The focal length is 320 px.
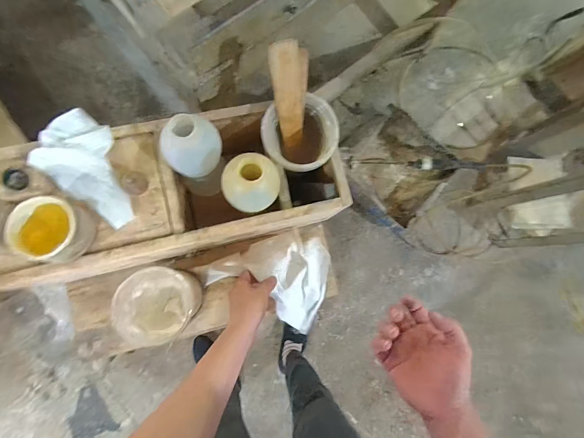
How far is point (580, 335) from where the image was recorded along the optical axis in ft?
4.39

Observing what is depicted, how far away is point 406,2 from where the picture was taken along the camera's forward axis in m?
1.51

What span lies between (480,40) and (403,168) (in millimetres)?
724

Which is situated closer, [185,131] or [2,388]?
[185,131]

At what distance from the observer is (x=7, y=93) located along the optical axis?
1.16 metres

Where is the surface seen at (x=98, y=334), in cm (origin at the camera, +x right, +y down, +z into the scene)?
(-36.9, 22.0, 62.1)

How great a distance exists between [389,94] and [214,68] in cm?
105.9

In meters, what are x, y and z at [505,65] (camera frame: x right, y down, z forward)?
(0.910, -0.654, 1.384)

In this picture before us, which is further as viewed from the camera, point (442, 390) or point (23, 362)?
point (23, 362)

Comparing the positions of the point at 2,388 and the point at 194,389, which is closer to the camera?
the point at 194,389

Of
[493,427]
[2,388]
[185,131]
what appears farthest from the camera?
[493,427]

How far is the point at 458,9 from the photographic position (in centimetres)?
147.4

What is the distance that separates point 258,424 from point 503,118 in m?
1.56

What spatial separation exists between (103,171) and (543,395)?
1.69 metres

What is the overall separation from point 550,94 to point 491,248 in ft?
2.30

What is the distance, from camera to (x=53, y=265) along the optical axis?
0.44 metres

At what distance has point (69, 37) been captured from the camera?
1218 mm

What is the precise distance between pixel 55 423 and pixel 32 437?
0.267 feet

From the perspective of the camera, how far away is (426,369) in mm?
360

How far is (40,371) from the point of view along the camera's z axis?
1107 mm

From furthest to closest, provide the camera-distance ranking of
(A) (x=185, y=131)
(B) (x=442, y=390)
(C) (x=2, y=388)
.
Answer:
(C) (x=2, y=388) → (A) (x=185, y=131) → (B) (x=442, y=390)

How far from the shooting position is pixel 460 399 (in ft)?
1.11

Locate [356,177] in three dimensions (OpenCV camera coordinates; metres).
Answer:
(0.249, -0.158, 1.257)
